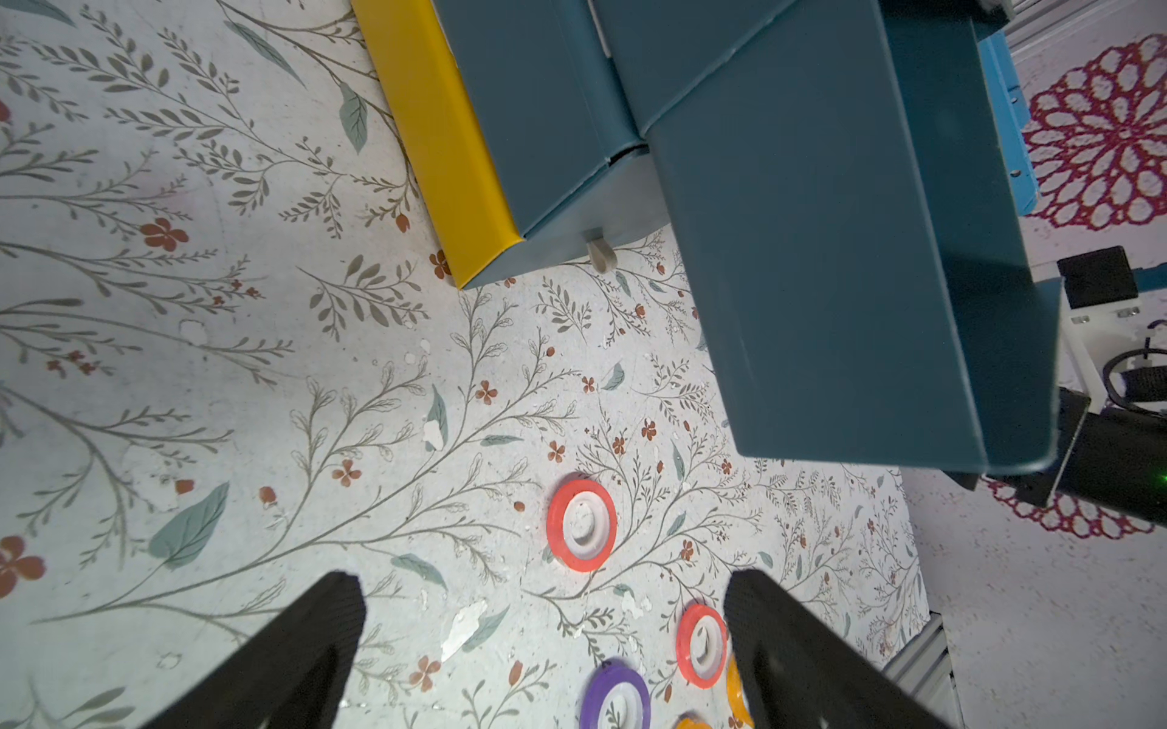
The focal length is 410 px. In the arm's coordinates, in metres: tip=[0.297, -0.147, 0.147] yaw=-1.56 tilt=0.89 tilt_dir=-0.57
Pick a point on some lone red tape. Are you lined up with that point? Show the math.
Lone red tape: pixel (580, 523)
Going straight down, the gripper lands at: (397, 523)
Offset right in the image ≈ 0.118 m
Offset up in the image ≈ -0.009 m
Image right, in the arm's axes = (cos(yaw), sin(yaw)) = (cos(-1.56), sin(-1.56)) = (0.011, -1.000)
Image up, in the arm's axes = (-sin(yaw), cos(yaw)) = (1.000, 0.011)
Move = offset right × image right + offset up × image up = 0.118 × (0.011, -1.000) + (-0.009) × (1.000, 0.011) = (-0.008, -0.118) m
New position = tip + move = (0.297, -0.147) + (-0.008, -0.118) = (0.289, -0.265) m
Length of the move = √((-0.008)² + (-0.118)²) = 0.118 m
Lined up (within 0.02 m)? 0.118 ≥ 0.02, so no
